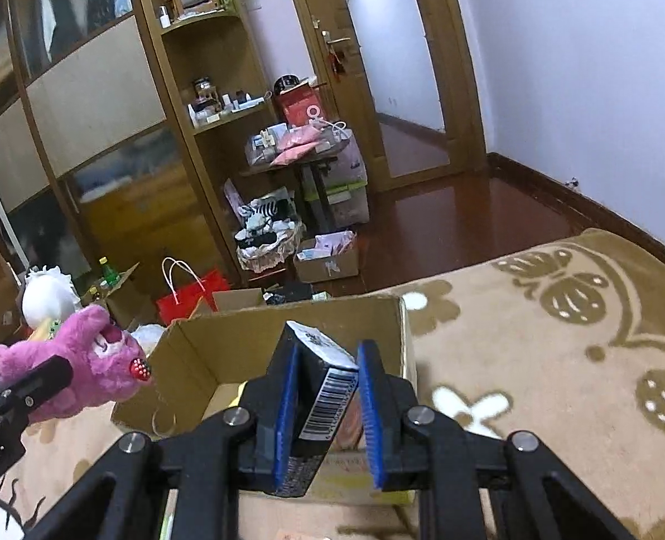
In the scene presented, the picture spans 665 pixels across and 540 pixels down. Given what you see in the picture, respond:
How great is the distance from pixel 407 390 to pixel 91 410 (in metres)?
0.529

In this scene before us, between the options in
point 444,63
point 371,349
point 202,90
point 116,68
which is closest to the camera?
point 371,349

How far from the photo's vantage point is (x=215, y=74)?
1.259m

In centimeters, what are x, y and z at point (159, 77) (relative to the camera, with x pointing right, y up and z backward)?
(-64.6, 71.7, -102.0)

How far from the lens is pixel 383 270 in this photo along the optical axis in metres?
1.379

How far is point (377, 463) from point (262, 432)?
0.093ft

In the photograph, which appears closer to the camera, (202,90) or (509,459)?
(509,459)

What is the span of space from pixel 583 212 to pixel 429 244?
75.5cm

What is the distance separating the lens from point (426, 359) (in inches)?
13.77

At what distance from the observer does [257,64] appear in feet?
4.168

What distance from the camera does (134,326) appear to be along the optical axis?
1.139m

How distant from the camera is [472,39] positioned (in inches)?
61.45

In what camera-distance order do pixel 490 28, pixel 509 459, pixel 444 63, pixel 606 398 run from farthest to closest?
pixel 444 63, pixel 490 28, pixel 606 398, pixel 509 459

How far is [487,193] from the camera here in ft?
5.688

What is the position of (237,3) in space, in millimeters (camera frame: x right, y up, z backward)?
(-401, 1132, -1098)

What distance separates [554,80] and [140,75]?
67.63 inches

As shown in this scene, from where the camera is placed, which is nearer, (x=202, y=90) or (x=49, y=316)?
(x=49, y=316)

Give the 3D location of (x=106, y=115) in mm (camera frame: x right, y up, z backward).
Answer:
(-901, 614, -1056)

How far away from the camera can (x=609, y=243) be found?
16.49 inches

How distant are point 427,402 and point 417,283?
0.192 metres

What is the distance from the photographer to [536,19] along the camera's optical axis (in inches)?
39.44

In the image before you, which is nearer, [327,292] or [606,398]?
[606,398]

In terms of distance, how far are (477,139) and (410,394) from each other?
216.7 cm
